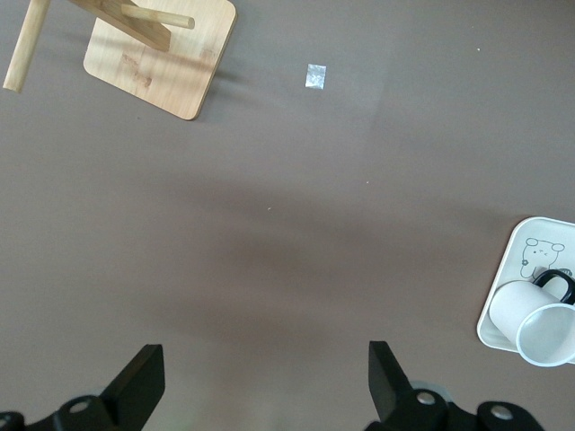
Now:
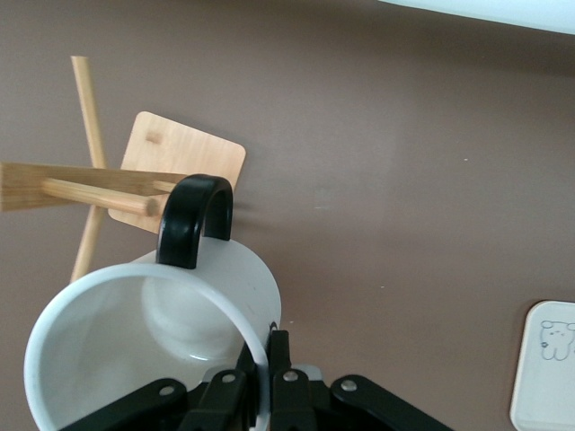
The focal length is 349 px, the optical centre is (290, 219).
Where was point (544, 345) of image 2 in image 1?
[525, 263]
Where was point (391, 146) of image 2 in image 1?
[397, 25]
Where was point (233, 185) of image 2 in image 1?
[219, 49]
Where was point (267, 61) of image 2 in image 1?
out of view
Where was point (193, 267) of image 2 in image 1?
moved
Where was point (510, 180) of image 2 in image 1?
[524, 80]
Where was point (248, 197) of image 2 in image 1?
[235, 67]
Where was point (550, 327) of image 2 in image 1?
[534, 245]
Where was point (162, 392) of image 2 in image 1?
on the gripper
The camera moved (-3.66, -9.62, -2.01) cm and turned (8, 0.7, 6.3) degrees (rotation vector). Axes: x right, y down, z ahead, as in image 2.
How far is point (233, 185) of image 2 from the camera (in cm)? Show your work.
Match in image 1: (219, 49)
Lens distortion: small
Corrected for the turn = (219, 49) rotated by (-8, -0.7, -6.3) degrees = (204, 114)
Disparity in y = 114 − 185 = -71 px
Pixels from centre = 114 − 219 = -105 px
Depth = (focal length × move down − pixels from centre × move ahead) / disparity = (349 × (-9.62) − (-105) × (-2.01)) / (-71) = (-3357.38 − 211.05) / (-71) = -3568.43 / (-71) = 50.3 cm
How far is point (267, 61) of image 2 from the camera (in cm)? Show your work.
Match in image 1: out of view, so can't triangulate
Estimated depth ≈ 48.4 cm
